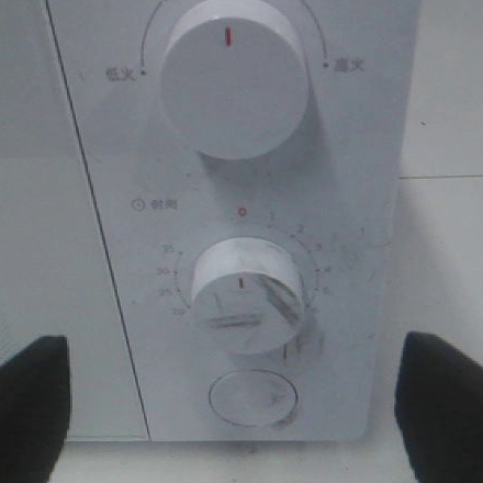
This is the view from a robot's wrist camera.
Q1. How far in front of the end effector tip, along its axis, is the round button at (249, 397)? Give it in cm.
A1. About 8.1cm

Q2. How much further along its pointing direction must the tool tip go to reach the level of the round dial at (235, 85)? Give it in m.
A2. About 0.032m

